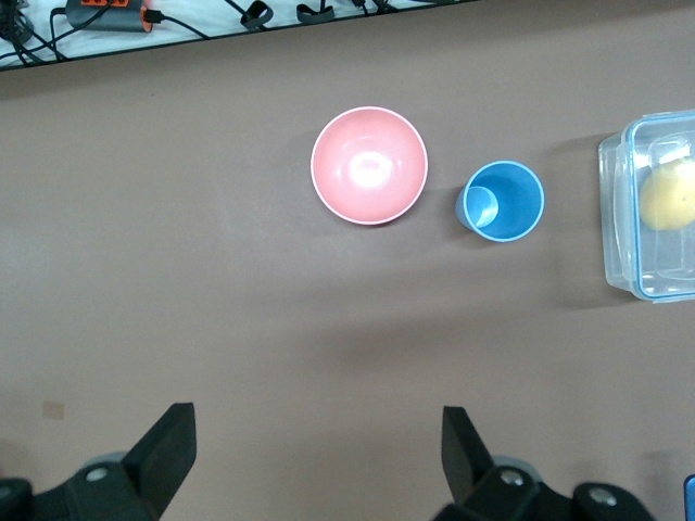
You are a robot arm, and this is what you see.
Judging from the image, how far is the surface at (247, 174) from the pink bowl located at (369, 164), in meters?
0.161
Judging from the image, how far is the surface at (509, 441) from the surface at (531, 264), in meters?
0.239
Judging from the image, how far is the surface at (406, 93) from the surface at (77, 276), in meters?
0.501
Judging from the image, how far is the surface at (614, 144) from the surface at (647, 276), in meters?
0.161
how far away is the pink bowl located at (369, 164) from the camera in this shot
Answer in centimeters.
52.9
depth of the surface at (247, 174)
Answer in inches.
21.6
